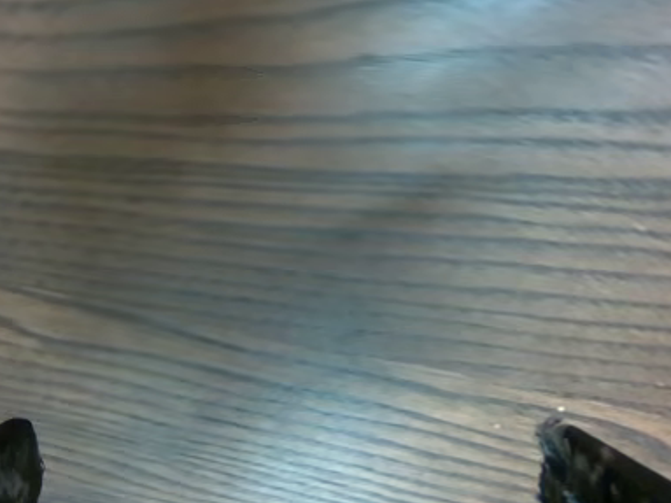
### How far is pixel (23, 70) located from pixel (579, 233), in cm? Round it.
Approx. 15 centimeters

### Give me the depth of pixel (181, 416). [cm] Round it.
Approx. 17 centimeters

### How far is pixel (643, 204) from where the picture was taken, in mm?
Approx. 154 millimeters

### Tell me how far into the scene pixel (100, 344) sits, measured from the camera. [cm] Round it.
Approx. 16 centimeters

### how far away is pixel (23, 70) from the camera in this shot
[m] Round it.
Approx. 0.14 meters

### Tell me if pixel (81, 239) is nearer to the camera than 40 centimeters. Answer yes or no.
Yes

